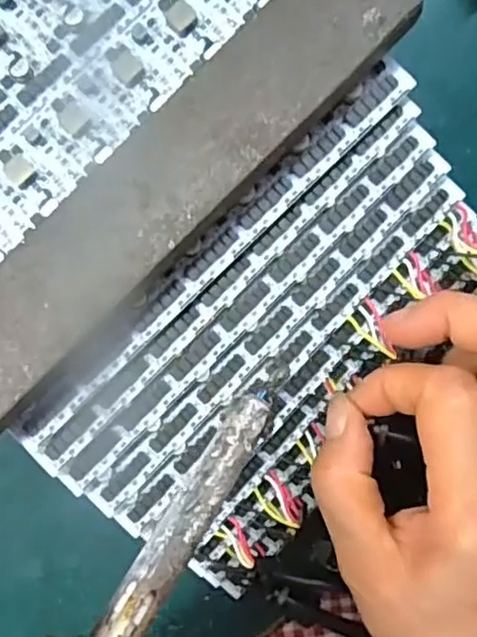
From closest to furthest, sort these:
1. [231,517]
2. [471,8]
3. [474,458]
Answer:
[474,458] → [231,517] → [471,8]

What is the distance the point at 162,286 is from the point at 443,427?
98 millimetres

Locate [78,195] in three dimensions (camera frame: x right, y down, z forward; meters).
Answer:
(-0.048, -0.037, 0.195)

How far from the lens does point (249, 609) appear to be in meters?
0.269

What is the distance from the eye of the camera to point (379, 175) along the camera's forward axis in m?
0.230

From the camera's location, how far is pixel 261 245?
0.219 meters

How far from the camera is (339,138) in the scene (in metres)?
0.216

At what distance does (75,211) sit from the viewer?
0.635 feet

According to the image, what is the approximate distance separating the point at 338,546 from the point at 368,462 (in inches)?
1.17

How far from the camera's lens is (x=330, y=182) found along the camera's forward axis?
222mm

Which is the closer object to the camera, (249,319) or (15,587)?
(249,319)

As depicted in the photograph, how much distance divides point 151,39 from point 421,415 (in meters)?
0.150

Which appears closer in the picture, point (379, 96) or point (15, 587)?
point (379, 96)

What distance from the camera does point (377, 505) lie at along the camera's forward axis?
0.215 meters

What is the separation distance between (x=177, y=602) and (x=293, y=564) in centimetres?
5.1

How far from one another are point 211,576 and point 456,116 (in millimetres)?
219

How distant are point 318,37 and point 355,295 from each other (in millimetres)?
89

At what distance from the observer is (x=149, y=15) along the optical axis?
21.6 cm

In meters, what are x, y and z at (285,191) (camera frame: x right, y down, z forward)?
(0.015, -0.041, 0.215)

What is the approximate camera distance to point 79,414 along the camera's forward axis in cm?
21.2

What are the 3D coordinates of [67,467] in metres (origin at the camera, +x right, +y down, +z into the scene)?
(-0.058, 0.051, 0.216)

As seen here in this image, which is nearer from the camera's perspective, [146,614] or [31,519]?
[146,614]

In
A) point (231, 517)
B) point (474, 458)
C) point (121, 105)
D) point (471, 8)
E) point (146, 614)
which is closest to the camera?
point (146, 614)
